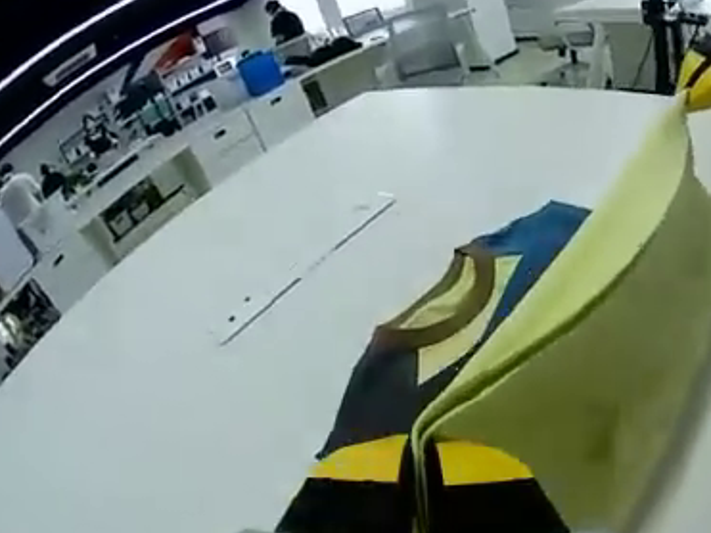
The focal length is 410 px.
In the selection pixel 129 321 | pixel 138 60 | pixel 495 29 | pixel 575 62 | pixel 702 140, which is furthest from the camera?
pixel 138 60

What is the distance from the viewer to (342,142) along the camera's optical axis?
2.764 feet

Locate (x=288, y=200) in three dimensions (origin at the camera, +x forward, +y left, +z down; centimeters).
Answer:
(69.5, 11.8, -11.4)

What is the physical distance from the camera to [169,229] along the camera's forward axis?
886 millimetres

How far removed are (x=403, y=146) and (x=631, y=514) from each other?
0.641m

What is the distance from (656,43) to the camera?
2.055 ft

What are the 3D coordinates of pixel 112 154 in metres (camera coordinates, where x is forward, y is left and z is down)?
(4.766, 3.455, -1.526)

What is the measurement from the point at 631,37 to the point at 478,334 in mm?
2760

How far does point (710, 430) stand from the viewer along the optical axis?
161 millimetres

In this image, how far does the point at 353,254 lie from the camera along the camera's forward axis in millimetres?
476

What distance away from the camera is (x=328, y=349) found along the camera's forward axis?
0.368 metres

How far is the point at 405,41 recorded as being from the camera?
8.437ft

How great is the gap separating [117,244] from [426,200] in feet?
15.048

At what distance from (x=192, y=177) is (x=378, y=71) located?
1.450m

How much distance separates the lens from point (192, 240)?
2.462 ft

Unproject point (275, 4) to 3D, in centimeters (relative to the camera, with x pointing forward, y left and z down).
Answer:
(432.0, 114.5, -329.7)

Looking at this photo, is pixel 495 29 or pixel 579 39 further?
pixel 495 29

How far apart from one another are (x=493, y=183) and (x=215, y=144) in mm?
2034

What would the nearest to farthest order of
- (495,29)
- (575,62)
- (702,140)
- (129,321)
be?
(702,140) → (129,321) → (575,62) → (495,29)

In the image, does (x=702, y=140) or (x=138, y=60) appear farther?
(x=138, y=60)

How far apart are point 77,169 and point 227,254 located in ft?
17.786

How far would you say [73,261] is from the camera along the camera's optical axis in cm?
177.6

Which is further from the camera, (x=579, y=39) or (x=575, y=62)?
(x=575, y=62)
